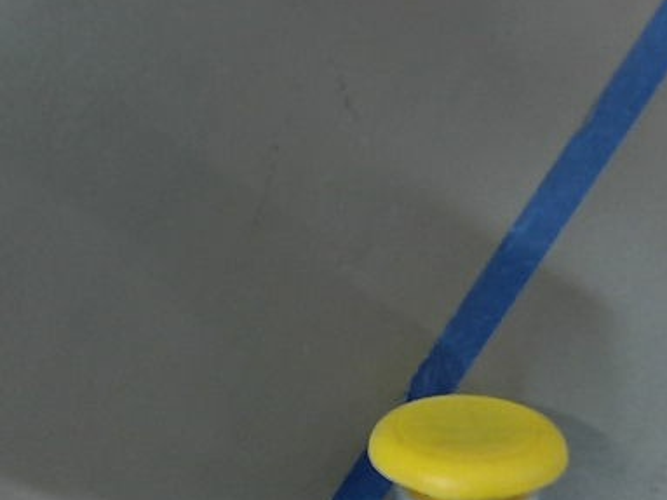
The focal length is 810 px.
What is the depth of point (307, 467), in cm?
17.8
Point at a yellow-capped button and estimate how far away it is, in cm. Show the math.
Location: (464, 450)
Edges: (370, 452), (566, 452)
Size in the image = 566 - 370 = 196 px
Physical size: about 3.8 cm
Distance from the camera = focal length * physical size / size in the image = 810 * 3.8 / 196 = 15.7 cm
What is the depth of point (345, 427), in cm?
17.8
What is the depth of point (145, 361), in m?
0.17
